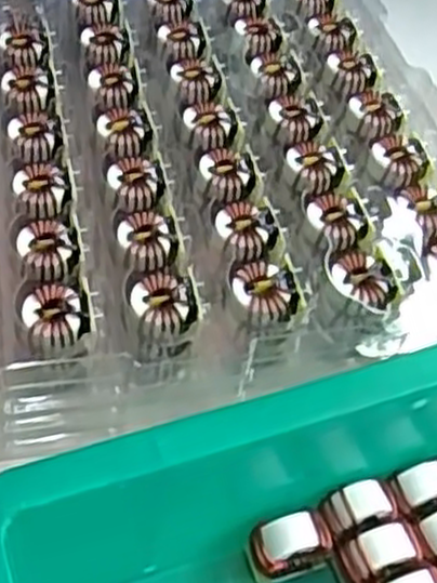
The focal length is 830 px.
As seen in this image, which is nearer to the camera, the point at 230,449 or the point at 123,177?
the point at 230,449

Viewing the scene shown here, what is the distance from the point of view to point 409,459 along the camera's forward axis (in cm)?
31.2

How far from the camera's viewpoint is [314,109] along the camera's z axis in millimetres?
401

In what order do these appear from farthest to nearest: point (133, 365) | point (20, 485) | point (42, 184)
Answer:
point (42, 184) → point (133, 365) → point (20, 485)

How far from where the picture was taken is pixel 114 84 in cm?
39.1

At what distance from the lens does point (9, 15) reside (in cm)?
42.3

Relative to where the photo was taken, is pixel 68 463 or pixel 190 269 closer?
pixel 68 463

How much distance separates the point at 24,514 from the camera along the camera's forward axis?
0.235 m

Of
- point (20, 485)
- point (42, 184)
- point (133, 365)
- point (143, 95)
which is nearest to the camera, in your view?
point (20, 485)

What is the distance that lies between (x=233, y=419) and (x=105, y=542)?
0.175ft

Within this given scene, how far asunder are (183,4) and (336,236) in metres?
0.172

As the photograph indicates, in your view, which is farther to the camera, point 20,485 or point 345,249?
point 345,249

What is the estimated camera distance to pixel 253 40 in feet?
1.394

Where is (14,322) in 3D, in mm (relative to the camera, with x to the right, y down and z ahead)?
(-77, 12, 314)

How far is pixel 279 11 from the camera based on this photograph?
450 mm

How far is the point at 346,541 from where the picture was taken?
0.984ft

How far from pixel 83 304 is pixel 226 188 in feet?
0.284

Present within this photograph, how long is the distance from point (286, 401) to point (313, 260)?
0.309 ft

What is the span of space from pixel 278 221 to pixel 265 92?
8.3 cm

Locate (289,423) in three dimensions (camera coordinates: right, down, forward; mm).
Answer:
(21, 38, 262)

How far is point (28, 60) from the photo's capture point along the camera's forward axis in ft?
1.283

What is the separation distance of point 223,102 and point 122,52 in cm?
6.0

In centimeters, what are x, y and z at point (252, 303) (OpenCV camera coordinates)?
(1.3, 0.4, 32.8)
